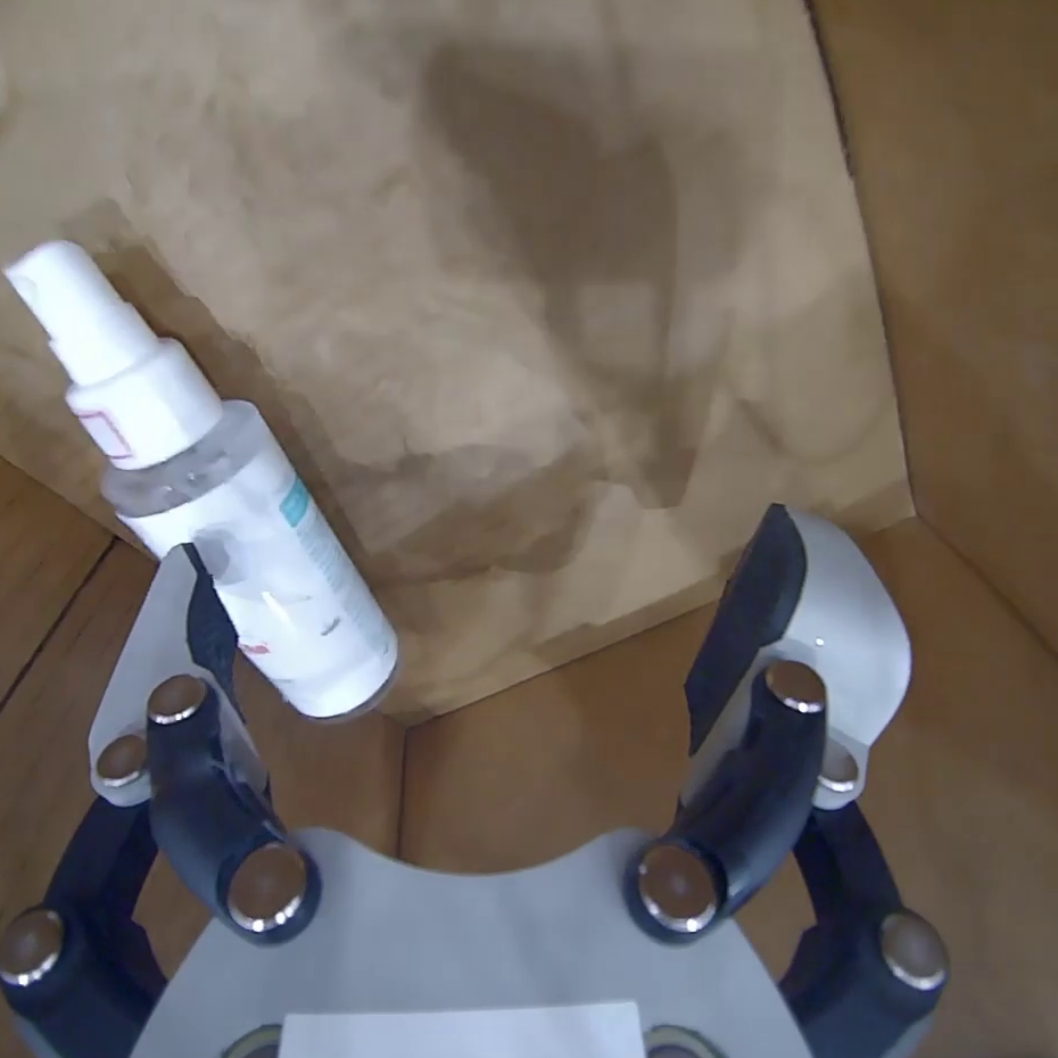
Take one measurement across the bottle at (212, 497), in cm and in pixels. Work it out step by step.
True size ≈ 13.1 cm
Edges: (36, 248), (362, 710)
Size in pixels = √((362 - 36)² + (710 - 248)²) = 565 px
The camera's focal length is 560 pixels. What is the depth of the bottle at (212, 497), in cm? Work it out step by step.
Distance = focal length × true size / size in pixels = 560 × 13.1 / 565 = 13.0 cm
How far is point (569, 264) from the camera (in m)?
0.129
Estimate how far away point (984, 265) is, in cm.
9.4
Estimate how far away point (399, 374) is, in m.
0.143
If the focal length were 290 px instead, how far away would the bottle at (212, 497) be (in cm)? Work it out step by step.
Distance = focal length × true size / size in pixels = 290 × 13.1 / 565 = 6.7 cm
